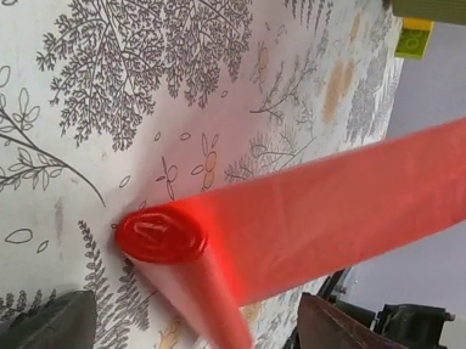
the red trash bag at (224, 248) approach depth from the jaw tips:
24 millimeters
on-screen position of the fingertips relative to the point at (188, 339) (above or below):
above
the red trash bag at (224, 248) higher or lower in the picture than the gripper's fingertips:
higher
